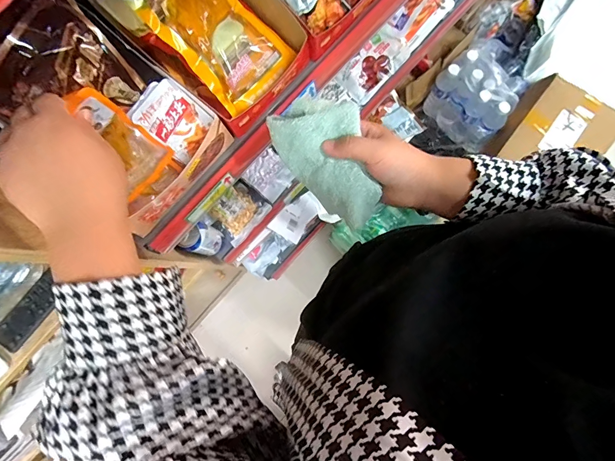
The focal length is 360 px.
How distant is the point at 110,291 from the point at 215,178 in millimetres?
267

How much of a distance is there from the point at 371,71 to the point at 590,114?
2.053 feet

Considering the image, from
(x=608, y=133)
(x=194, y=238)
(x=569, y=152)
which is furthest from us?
(x=608, y=133)

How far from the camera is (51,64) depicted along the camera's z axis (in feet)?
1.326

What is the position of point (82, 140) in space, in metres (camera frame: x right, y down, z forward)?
(-0.176, -0.071, 0.284)

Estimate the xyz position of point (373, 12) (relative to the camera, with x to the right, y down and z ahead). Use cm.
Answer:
(9.7, -31.8, 52.8)

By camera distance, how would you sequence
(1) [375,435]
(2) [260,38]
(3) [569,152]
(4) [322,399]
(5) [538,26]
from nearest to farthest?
(1) [375,435]
(4) [322,399]
(3) [569,152]
(2) [260,38]
(5) [538,26]

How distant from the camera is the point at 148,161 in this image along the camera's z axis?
17.55 inches

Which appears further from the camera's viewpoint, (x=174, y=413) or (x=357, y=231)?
(x=357, y=231)

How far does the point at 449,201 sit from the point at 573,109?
0.929m

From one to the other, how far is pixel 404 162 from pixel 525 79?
39.38 inches

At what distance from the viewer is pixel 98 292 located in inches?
10.02

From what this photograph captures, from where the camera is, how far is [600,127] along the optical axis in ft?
3.266

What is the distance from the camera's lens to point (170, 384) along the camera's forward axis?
257mm

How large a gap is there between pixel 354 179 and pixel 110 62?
0.320 meters

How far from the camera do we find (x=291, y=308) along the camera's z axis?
1390 millimetres

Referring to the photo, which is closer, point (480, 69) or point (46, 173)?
point (46, 173)

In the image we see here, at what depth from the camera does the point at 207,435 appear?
0.264 metres

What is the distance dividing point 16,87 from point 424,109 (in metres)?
1.091

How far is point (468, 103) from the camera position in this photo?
3.398ft

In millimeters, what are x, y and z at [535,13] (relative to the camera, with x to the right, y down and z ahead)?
(712, -677, 1132)

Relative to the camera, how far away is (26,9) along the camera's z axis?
391mm

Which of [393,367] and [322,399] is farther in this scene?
[393,367]
